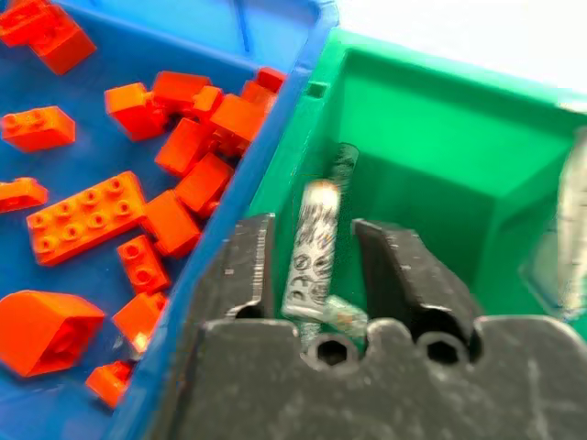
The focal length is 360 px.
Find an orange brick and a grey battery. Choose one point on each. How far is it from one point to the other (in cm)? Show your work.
Orange brick: pixel (64, 229), depth: about 20.4 cm
Grey battery: pixel (313, 257), depth: about 15.9 cm
Difference in the image plane: about 13.9 cm
Depth difference = 20.4 - 15.9 = 4.5 cm
Distance = sqrt(difference in the image plane^2 + depth difference^2) = sqrt(13.9^2 + 4.5^2) = 14.6 cm
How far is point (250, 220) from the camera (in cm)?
9.6
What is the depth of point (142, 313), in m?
0.18
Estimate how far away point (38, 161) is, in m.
0.24
